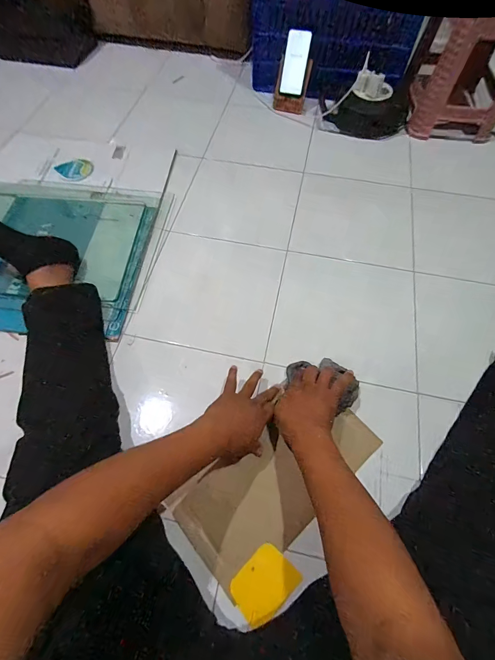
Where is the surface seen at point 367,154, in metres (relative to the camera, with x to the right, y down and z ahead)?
(0.355, -0.520, 0.969)

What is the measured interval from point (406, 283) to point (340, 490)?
509 millimetres

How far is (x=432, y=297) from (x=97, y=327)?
2.303 ft

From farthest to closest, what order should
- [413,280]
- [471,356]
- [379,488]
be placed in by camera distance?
[413,280] → [471,356] → [379,488]

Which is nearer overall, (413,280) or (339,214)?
(413,280)

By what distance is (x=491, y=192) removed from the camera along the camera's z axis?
95.0 cm

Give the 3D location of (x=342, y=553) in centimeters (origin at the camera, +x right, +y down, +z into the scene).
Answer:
(10.2, 24.0, 35.1)

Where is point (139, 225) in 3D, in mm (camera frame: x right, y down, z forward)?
(-260, -252, 785)

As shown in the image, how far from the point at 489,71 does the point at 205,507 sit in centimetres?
121.7

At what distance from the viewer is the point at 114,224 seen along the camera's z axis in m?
0.779

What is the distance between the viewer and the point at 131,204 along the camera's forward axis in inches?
31.89

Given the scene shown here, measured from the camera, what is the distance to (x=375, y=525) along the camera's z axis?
14.13 inches

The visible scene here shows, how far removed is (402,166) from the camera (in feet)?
3.117

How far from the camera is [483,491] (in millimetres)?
493

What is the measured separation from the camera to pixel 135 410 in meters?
0.597

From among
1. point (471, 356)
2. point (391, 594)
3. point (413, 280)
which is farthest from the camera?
point (413, 280)

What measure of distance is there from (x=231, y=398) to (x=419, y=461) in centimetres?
34.2

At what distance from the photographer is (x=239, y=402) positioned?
0.535 meters

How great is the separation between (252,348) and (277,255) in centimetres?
22.3

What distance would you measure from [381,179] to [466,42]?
1.134ft

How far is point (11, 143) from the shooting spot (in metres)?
0.903

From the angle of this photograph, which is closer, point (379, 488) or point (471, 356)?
point (379, 488)

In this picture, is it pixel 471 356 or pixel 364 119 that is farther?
pixel 364 119
